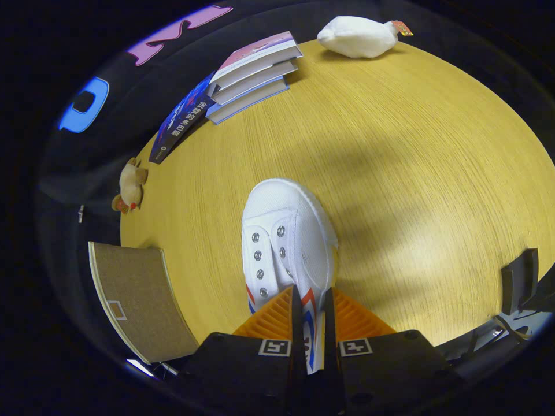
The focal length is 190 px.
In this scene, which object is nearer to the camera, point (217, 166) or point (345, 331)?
point (345, 331)

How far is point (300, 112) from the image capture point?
0.233 meters

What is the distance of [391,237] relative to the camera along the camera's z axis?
14.5 centimetres

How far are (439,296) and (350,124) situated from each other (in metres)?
0.235

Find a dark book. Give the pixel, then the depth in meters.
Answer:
(180, 118), 0.328 meters

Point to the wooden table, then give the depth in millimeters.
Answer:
[414,173], 144 millimeters

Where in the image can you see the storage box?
(134, 300)

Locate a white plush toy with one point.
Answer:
(359,36)

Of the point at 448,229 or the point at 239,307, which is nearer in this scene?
the point at 448,229

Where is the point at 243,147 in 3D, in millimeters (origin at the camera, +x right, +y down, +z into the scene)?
(-55, -103, 268)

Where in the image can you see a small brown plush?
(130,185)

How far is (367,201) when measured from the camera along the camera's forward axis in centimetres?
16.4

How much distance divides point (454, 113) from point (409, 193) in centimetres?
15.2

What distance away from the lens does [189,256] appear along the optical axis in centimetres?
28.6

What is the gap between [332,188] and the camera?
0.609 feet

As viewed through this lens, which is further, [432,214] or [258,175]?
[258,175]

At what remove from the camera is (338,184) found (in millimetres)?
183

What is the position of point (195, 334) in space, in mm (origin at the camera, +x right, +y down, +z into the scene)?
(-180, 273, 262)

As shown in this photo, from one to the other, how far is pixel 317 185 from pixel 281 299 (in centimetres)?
13.3

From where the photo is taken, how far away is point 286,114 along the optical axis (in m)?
0.245

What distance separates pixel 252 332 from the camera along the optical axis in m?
0.079

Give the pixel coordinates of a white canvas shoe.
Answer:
(287,237)

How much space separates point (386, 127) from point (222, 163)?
235 millimetres
